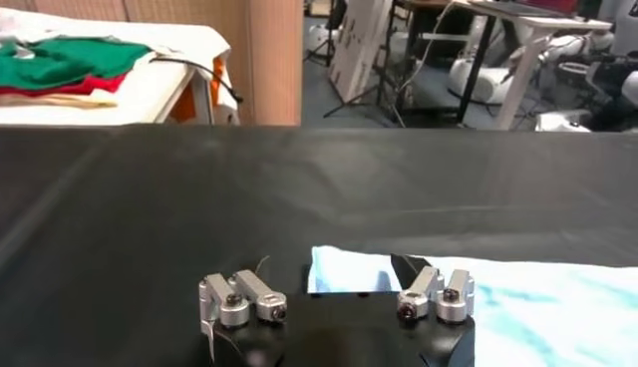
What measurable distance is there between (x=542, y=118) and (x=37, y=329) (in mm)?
2273

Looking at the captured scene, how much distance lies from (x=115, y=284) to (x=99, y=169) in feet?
0.494

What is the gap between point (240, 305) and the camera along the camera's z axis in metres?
0.153

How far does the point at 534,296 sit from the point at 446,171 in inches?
6.13

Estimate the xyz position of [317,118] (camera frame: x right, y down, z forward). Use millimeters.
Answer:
(-14, -466, 2298)

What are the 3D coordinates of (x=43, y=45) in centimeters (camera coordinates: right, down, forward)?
(-40.0, -20.2, 47.0)

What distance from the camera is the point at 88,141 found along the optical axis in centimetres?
35.6

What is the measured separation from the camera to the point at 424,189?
0.322 m

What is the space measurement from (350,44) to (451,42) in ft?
5.069

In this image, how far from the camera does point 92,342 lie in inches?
7.40

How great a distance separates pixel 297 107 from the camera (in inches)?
53.83

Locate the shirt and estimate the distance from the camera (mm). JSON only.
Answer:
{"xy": [349, 270], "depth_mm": 255}

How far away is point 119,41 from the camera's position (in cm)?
55.6

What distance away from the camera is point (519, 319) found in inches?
8.41

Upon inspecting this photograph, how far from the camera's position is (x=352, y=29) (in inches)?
96.19

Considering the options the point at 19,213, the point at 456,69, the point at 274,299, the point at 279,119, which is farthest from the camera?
the point at 456,69

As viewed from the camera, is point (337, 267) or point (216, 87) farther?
point (216, 87)
